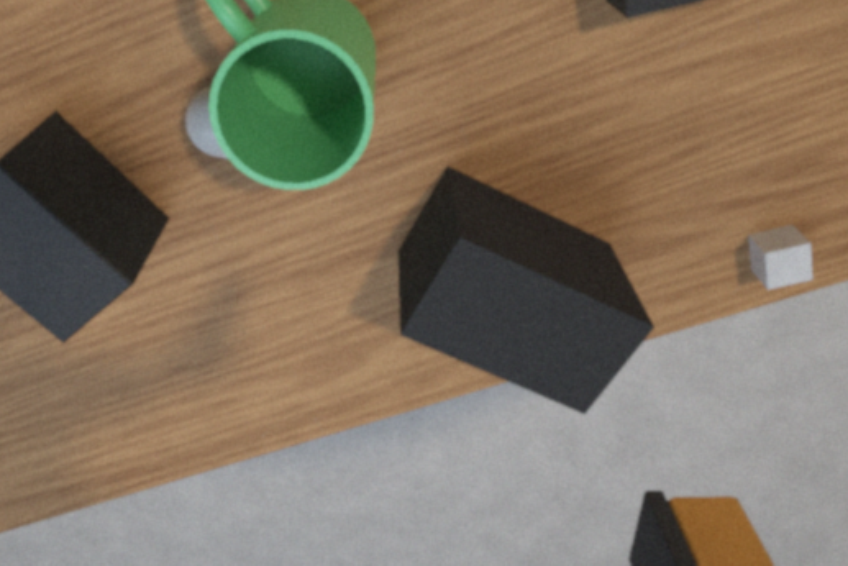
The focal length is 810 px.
### Looking at this frame, should the TCP go left to align with the block seen at x=54, y=227? Yes or no?
yes

### Where's the block seen at x=517, y=292 relative to the claw, left or right?
right

### Please estimate the fingertips' distance from the cube seen at x=781, y=256. Use millimeters. Number only.
408

### What is the depth gap between the gripper fingertips and the mug seen at x=291, y=82, along the approach direction only (millimeters)? Number only.
335

### Quick one: lateral offset from the jaws to the spot at x=82, y=200 (millimeters)?
left 121

### What about the spot at x=663, y=178, within 200 millimetres of the jaw tips? Yes or no?
no

### The block seen at x=54, y=227 — how far ahead of the fingertips along the approach axis (millimeters)? Number only.
264

